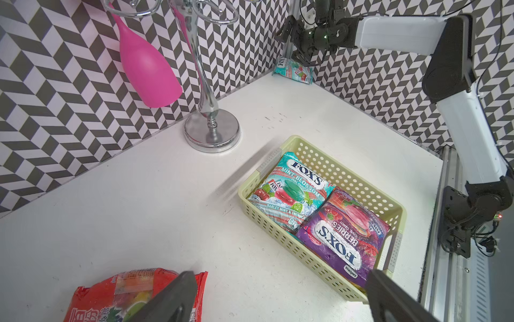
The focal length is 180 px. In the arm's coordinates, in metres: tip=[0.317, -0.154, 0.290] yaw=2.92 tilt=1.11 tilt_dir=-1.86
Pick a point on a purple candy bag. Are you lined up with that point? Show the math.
Purple candy bag: pixel (345, 231)
Going straight down, the gripper lands at: (251, 301)
Offset right in the image ≈ 0.164 m
Offset up in the image ≈ 0.100 m
Image right, in the arm's axes = (cos(yaw), sin(yaw)) = (cos(2.92), sin(2.92)) = (-0.976, 0.220)
Image up, in the arm's axes = (-sin(yaw), cos(yaw)) = (-0.220, -0.976)
Move = offset right × image right + offset up × image up = 0.164 × (-0.976, 0.220) + 0.100 × (-0.220, -0.976) = (-0.182, -0.062) m
New position = tip + move = (0.317, -0.154) + (-0.182, -0.062) = (0.135, -0.216) m
Distance to move = √((-0.182)² + (-0.062)²) = 0.192 m
Lined up (within 0.02 m)? 0.192 ≥ 0.02, so no
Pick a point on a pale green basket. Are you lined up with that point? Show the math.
Pale green basket: pixel (334, 172)
Going straight down, the gripper lands at: (251, 301)
Offset right in the image ≈ 0.179 m
Offset up in the image ≈ 0.236 m
Image right, in the arm's axes = (cos(yaw), sin(yaw)) = (cos(2.92), sin(2.92)) = (-0.976, 0.220)
Image up, in the arm's axes = (-sin(yaw), cos(yaw)) = (-0.220, -0.976)
Move = offset right × image right + offset up × image up = 0.179 × (-0.976, 0.220) + 0.236 × (-0.220, -0.976) = (-0.227, -0.191) m
New position = tip + move = (0.317, -0.154) + (-0.227, -0.191) = (0.090, -0.345) m
Distance to move = √((-0.227)² + (-0.191)²) = 0.297 m
Lined up (within 0.02 m)? 0.297 ≥ 0.02, so no
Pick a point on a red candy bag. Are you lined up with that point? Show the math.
Red candy bag: pixel (111, 301)
Going straight down, the gripper lands at: (251, 301)
Offset right in the image ≈ -0.195 m
Offset up in the image ≈ -0.003 m
Image right, in the arm's axes = (cos(yaw), sin(yaw)) = (cos(2.92), sin(2.92)) = (-0.976, 0.220)
Image up, in the arm's axes = (-sin(yaw), cos(yaw)) = (-0.220, -0.976)
Move = offset right × image right + offset up × image up = -0.195 × (-0.976, 0.220) + (-0.003) × (-0.220, -0.976) = (0.191, -0.040) m
New position = tip + move = (0.317, -0.154) + (0.191, -0.040) = (0.508, -0.194) m
Distance to move = √(0.191² + (-0.040)²) = 0.195 m
Lined up (within 0.02 m)? 0.195 ≥ 0.02, so no
